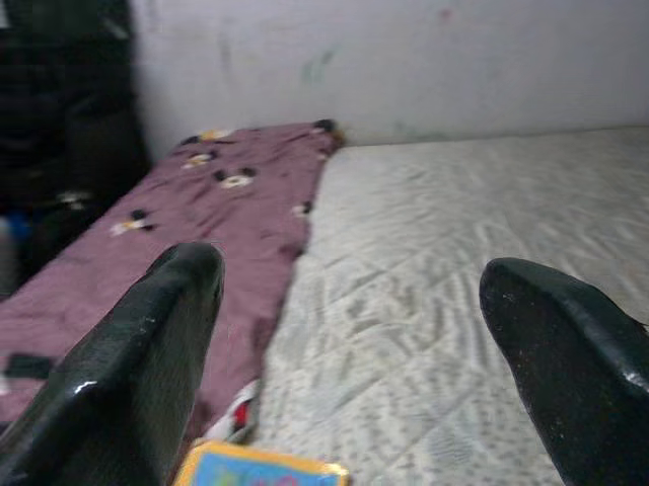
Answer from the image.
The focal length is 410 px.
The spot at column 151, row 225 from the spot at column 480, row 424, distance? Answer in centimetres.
87.5 centimetres

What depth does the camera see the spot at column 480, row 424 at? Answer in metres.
0.496 metres

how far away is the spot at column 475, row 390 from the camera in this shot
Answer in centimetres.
53.7 centimetres

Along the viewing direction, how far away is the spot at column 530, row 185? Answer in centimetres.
102.4 centimetres

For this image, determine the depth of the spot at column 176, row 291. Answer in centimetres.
7.3 centimetres

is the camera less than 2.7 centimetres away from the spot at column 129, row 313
No

